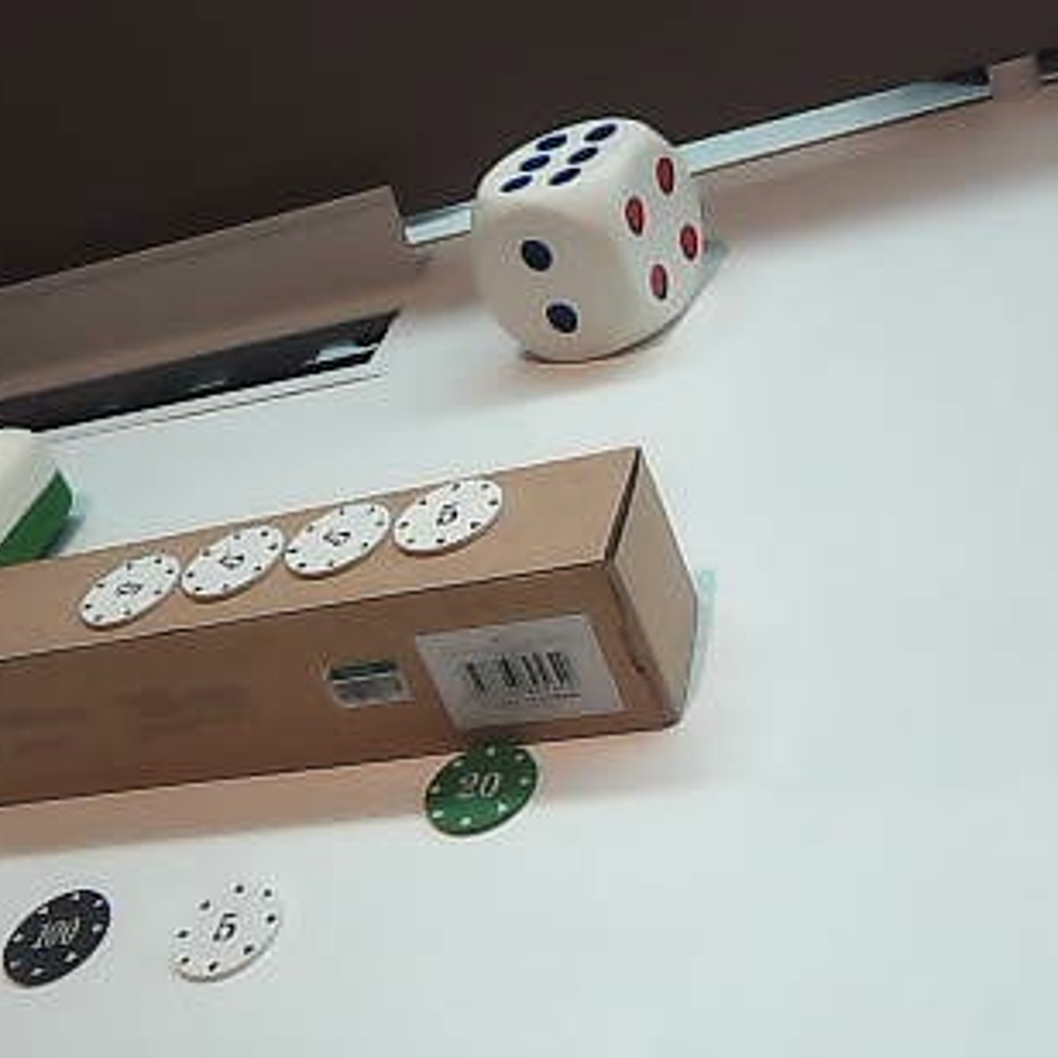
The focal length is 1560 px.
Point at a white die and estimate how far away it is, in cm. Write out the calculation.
Position in the image: (589, 231)
Opposite edges: (483, 291), (692, 187)
Apparent size = sqrt((692 - 483)^2 + (291 - 187)^2) = 233 px
Real size: about 10.6 cm
Distance = focal length * real size / apparent size = 1560 * 10.6 / 233 = 71.0 cm
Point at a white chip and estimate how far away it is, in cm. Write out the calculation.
Position in the image: (139, 582)
Opposite edges: (80, 615), (175, 568)
Apparent size = sqrt((175 - 80)^2 + (615 - 568)^2) = 106 px
Real size: about 3.7 cm
Distance = focal length * real size / apparent size = 1560 * 3.7 / 106 = 54.5 cm
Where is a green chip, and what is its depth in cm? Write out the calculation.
Position in the image: (489, 781)
Opposite edges: (431, 822), (531, 756)
Apparent size = sqrt((531 - 431)^2 + (822 - 756)^2) = 120 px
Real size: about 3.9 cm
Distance = focal length * real size / apparent size = 1560 * 3.9 / 120 = 50.7 cm
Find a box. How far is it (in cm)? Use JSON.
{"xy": [544, 626], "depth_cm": 48.3}
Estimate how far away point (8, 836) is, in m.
0.587
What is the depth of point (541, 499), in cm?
50.3
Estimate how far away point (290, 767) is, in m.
0.552
